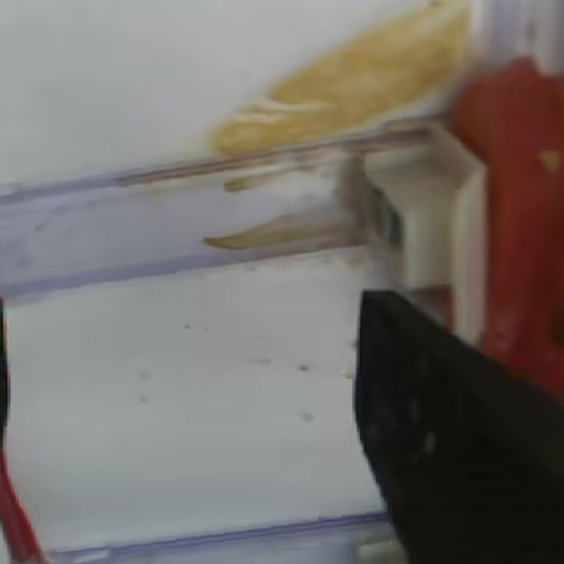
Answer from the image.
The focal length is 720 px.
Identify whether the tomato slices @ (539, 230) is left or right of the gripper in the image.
The answer is right.

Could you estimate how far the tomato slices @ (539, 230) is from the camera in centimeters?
Maybe 16 centimetres.

